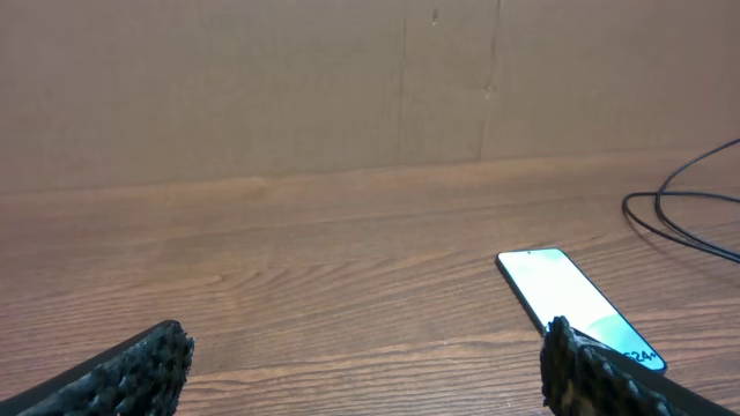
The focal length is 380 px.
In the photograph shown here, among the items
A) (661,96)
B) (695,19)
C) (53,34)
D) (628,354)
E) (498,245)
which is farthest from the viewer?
(661,96)

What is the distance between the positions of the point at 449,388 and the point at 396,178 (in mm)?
370

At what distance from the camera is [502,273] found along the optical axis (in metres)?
0.389

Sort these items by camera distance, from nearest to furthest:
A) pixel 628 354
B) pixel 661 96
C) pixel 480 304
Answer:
pixel 628 354 < pixel 480 304 < pixel 661 96

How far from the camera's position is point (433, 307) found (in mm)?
348

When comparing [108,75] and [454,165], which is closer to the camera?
[108,75]

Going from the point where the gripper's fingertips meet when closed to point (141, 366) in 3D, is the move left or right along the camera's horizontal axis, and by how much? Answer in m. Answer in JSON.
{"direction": "left", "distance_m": 0.047}

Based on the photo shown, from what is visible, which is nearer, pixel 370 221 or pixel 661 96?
pixel 370 221

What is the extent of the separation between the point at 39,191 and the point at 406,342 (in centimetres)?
60.2

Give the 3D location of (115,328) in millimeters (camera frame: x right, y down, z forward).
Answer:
(-223, 105, 324)

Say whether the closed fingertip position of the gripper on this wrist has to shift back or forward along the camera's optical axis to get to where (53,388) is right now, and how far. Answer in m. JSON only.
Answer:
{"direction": "back", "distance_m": 0.035}

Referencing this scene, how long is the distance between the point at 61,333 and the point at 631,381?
41.1 cm

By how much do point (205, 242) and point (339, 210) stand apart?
170 mm

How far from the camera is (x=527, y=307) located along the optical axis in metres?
0.341

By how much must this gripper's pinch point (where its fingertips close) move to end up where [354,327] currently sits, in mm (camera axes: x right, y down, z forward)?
(-14, 70, 231)

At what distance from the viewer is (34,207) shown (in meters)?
0.519

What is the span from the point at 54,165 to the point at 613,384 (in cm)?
71.3

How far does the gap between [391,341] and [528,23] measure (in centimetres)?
52.6

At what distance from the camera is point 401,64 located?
0.571m

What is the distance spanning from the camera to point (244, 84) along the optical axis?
547 millimetres

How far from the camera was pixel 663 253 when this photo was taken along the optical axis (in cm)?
42.1

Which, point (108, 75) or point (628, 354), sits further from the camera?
point (108, 75)

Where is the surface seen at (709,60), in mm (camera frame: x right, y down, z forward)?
(593, -260, 653)

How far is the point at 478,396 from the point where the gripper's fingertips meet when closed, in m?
0.215

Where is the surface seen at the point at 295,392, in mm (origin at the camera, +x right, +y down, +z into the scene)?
(-55, 134, 272)

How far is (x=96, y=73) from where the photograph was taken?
50.8 cm

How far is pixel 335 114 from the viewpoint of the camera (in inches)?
23.21
